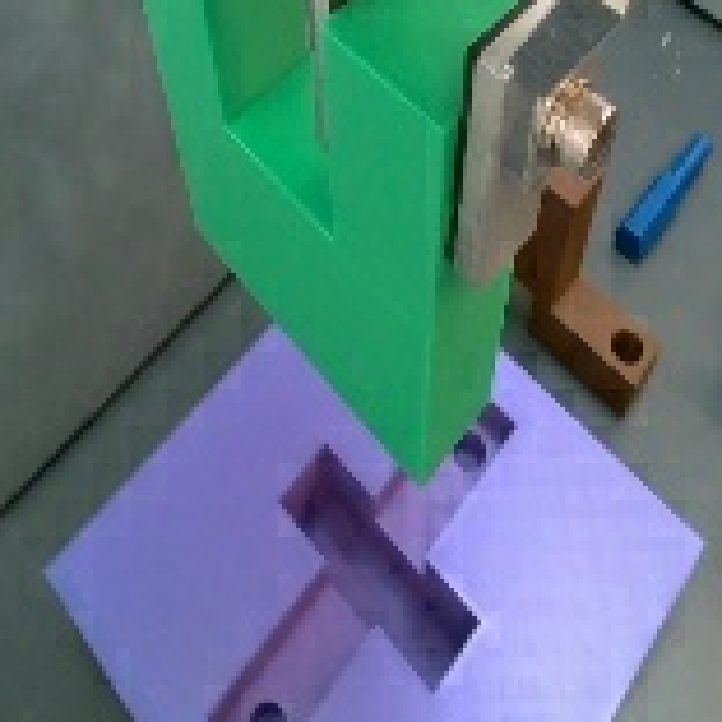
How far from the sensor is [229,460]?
0.380 metres

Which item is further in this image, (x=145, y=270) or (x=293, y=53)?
(x=145, y=270)

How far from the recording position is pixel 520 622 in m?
0.340

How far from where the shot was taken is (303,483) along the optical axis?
384 mm

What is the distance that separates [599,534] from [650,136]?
0.288m

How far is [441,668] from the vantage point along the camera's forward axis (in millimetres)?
366

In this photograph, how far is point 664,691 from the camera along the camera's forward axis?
376 millimetres

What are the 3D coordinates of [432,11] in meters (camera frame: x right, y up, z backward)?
(0.014, 0.051, -0.137)

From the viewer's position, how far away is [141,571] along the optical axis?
1.171 feet

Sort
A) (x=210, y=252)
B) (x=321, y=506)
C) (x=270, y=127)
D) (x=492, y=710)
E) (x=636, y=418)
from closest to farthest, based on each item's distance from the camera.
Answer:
1. (x=270, y=127)
2. (x=492, y=710)
3. (x=321, y=506)
4. (x=636, y=418)
5. (x=210, y=252)

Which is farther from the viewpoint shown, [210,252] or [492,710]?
[210,252]

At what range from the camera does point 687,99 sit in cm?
55.9

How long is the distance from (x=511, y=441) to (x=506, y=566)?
0.052 metres

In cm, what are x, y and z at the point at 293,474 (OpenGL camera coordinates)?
(-3.4, -4.3, -37.6)

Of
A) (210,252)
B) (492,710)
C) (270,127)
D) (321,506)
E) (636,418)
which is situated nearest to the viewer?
(270,127)

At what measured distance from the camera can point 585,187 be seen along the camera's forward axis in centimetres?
38.6

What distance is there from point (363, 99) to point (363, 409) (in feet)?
0.278

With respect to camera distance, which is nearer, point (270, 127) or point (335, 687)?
point (270, 127)

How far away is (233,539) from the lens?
362mm

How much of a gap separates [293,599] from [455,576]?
78mm

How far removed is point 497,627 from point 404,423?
177 millimetres

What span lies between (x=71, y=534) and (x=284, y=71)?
0.300m

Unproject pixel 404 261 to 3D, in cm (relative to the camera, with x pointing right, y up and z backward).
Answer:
(0.9, 1.6, -15.3)
